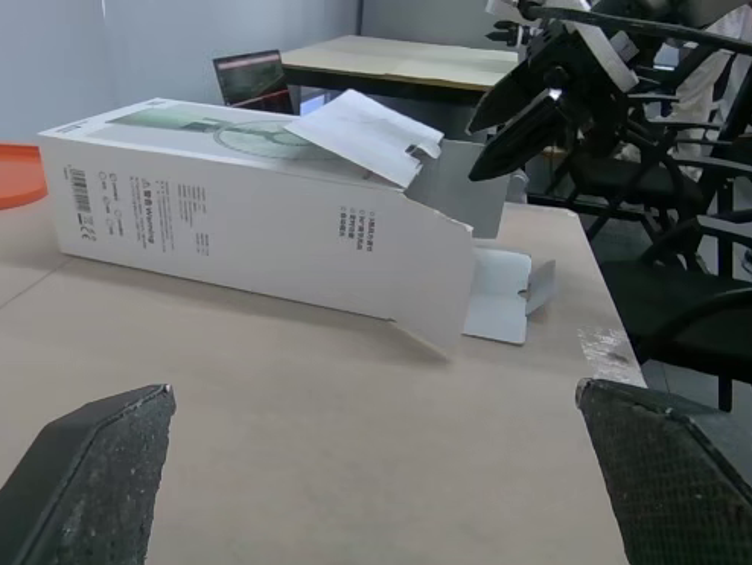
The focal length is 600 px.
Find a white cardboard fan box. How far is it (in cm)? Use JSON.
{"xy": [254, 201], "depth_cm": 35.2}
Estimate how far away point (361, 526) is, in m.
0.238
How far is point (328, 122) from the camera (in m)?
0.377
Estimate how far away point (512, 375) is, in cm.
34.5
